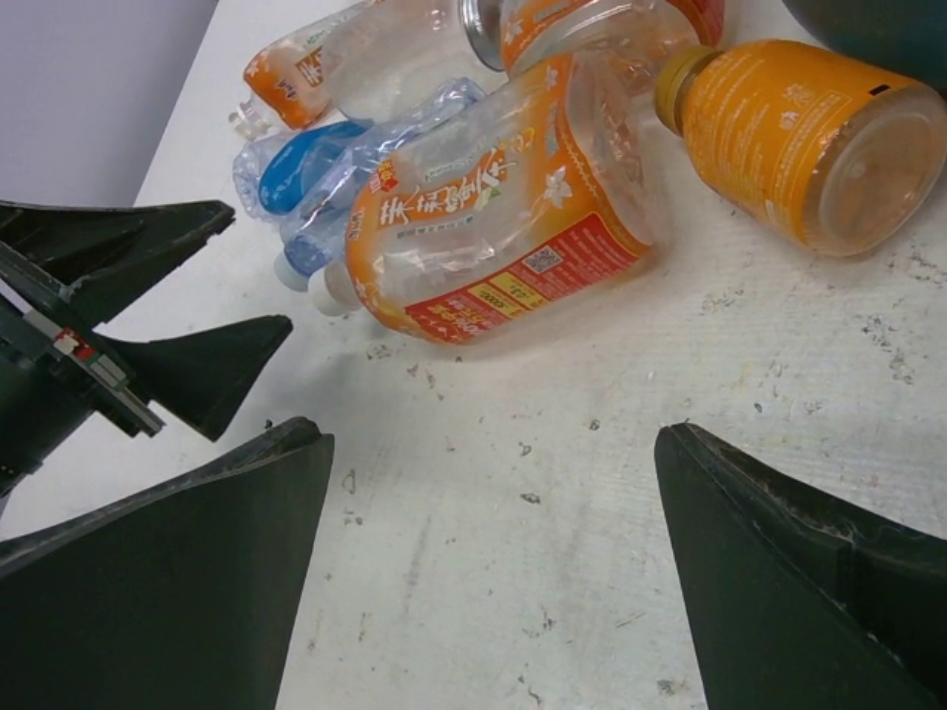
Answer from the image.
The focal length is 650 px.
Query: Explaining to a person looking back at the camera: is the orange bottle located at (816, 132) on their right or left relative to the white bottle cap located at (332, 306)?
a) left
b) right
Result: a)
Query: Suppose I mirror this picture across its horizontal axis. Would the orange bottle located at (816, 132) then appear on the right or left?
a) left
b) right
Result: b)
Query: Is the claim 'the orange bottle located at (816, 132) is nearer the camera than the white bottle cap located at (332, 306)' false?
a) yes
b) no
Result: b)
